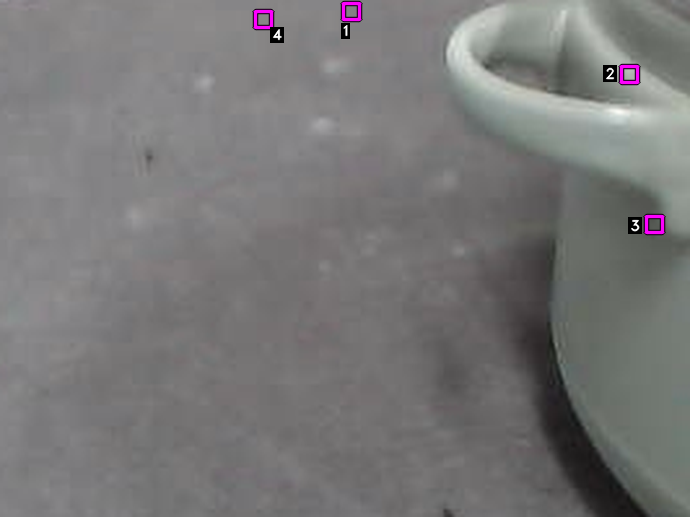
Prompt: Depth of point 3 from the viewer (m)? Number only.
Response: 0.238

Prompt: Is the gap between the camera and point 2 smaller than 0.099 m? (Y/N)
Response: N

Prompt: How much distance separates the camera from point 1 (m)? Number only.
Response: 0.658

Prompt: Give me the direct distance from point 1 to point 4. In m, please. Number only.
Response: 0.048

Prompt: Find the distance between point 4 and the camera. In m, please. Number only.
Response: 0.657

